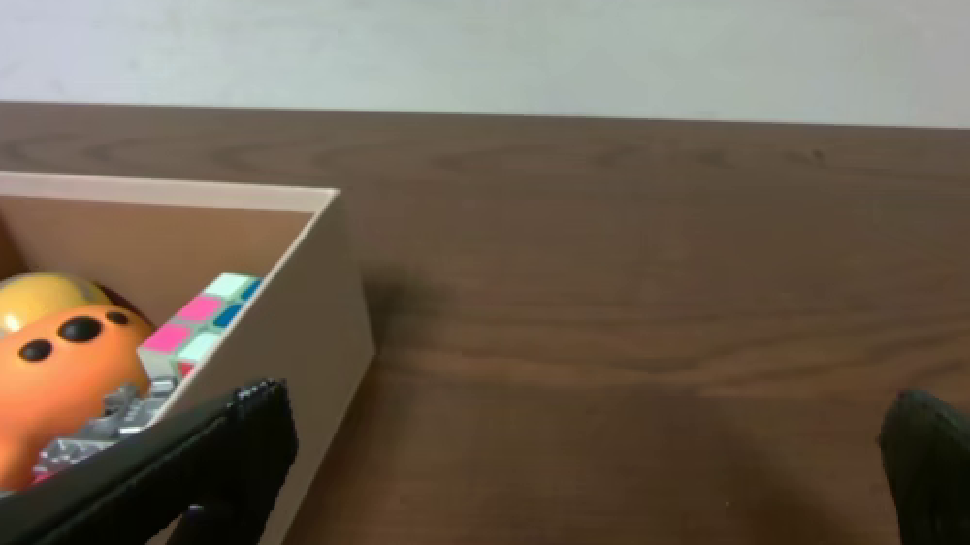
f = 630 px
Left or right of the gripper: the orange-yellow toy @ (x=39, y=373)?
Left
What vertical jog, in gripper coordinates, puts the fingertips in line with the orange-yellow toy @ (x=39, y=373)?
Down: 0.088 m
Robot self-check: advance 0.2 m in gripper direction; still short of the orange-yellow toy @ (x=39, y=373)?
No
